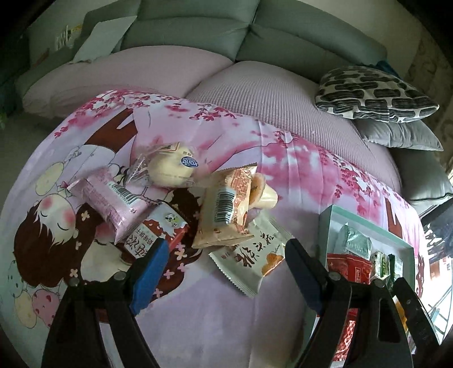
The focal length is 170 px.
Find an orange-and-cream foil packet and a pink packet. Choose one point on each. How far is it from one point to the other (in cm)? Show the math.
Orange-and-cream foil packet: pixel (225, 203), depth ≈ 16.4 cm
Pink packet: pixel (120, 207), depth ≈ 15.5 cm
Difference in the image plane ≈ 10.8 cm
Depth difference = 16.4 − 15.5 = 0.9 cm
Total distance = √(difference in the image plane² + depth difference²) = √(10.8² + 0.9²) = 10.8 cm
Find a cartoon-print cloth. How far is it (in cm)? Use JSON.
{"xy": [198, 321], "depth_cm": 14.1}
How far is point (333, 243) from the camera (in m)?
0.207
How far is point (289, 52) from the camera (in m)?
0.576
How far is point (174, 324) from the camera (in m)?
0.134
